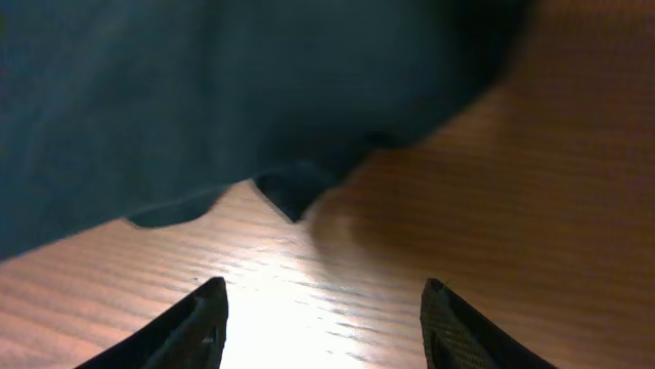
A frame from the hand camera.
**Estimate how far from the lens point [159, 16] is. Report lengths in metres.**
0.151

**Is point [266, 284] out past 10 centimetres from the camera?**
yes

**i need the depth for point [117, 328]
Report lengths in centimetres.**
15.1

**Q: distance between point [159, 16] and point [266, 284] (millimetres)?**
130

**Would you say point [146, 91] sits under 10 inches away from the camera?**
yes

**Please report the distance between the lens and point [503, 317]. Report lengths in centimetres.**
12.8

